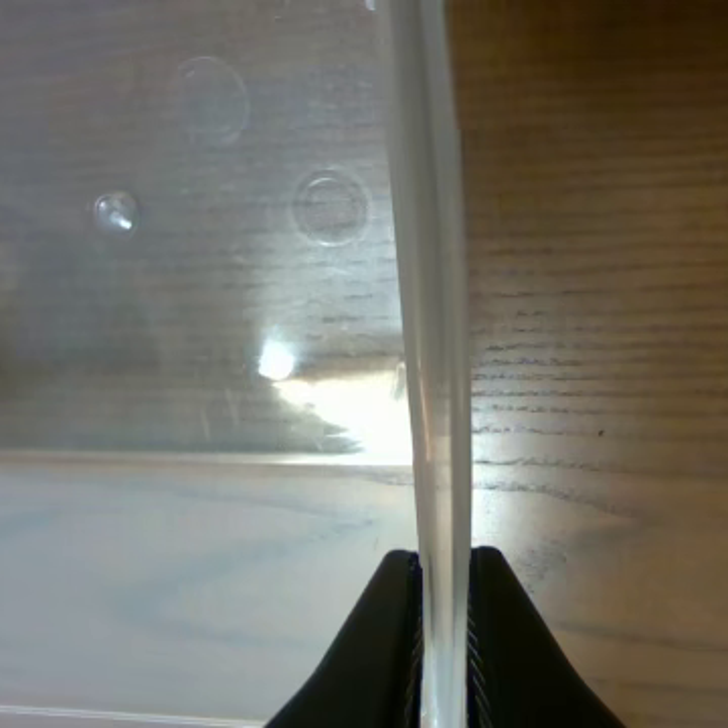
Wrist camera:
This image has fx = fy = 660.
### How far off is the container @ (110, 365) from the hand's fingertips (millimetres)? A rough figure will do.
148

